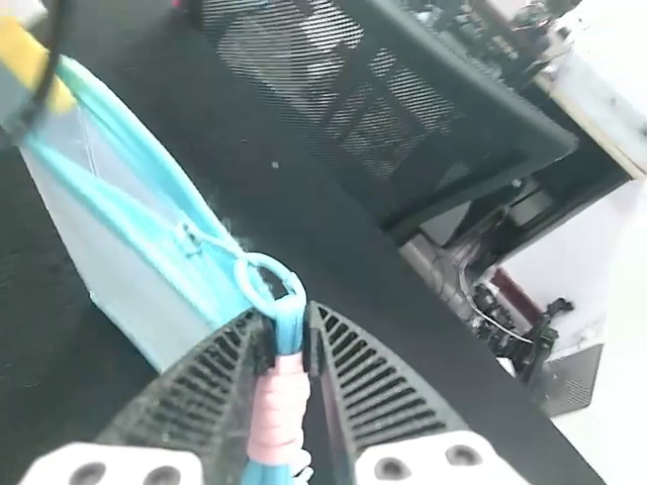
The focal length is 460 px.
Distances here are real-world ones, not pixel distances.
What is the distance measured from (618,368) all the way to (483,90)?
103.7 centimetres

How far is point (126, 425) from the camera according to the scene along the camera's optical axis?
87 millimetres

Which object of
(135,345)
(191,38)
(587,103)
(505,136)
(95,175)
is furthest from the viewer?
(587,103)

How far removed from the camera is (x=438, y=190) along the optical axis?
0.534 m

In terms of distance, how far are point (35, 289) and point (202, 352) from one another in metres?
0.261

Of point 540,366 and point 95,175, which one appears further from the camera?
point 540,366

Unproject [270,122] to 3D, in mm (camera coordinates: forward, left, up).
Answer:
(531, 55, 132)

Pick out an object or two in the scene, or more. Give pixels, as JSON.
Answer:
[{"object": "zipper pull ring", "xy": [268, 284]}]

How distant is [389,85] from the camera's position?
45.3 cm

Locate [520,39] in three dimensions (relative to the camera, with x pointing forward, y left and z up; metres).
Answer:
(1.012, -0.445, 0.433)

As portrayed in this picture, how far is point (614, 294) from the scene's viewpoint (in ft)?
4.454

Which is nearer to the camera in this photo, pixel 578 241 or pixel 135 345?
pixel 135 345

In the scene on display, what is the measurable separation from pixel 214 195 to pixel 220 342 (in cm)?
33.4

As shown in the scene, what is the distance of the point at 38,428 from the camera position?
27.1 cm

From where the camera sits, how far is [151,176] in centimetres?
16.6

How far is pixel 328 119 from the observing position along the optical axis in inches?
21.39

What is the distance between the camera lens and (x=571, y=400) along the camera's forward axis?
1.136m

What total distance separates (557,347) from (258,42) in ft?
4.210
